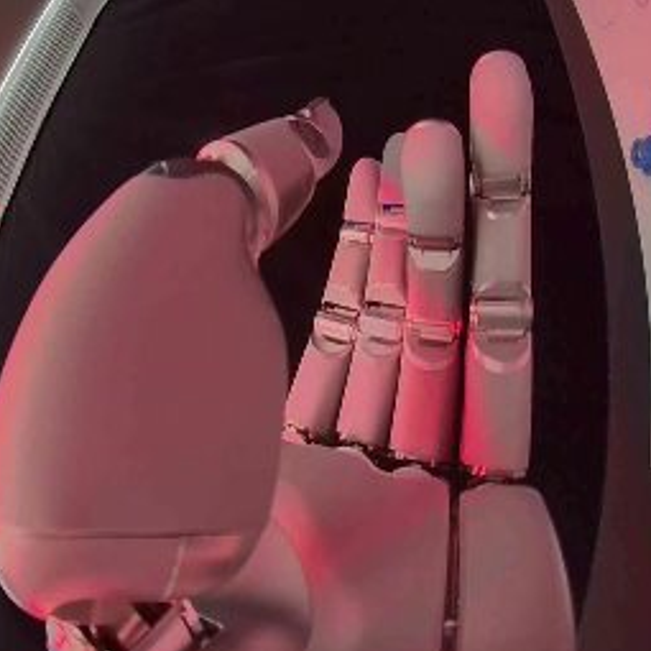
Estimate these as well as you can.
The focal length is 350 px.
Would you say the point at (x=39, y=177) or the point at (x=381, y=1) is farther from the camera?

the point at (x=39, y=177)

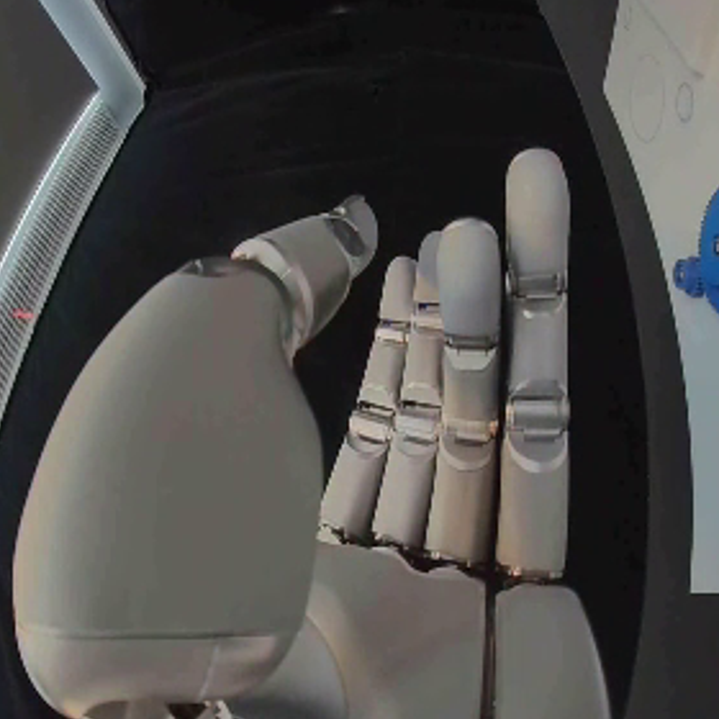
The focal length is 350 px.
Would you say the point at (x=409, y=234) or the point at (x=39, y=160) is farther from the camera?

the point at (x=39, y=160)

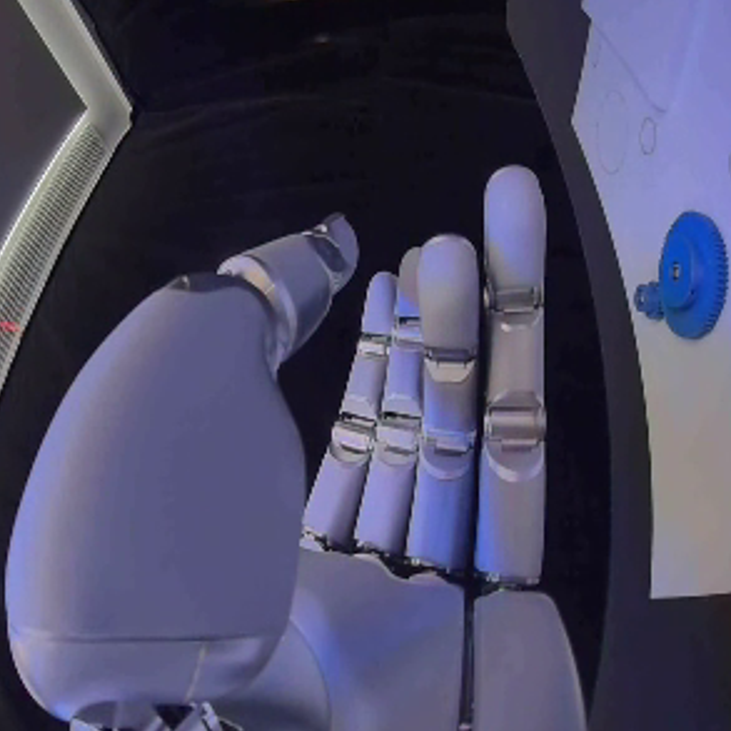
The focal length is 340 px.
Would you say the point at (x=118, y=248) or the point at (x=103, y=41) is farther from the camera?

the point at (x=103, y=41)

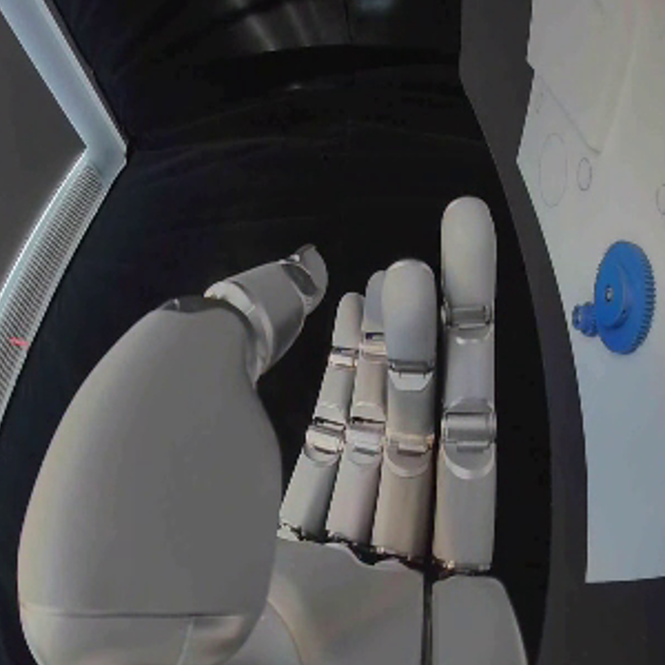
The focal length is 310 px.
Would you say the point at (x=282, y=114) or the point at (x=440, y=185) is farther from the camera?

the point at (x=282, y=114)

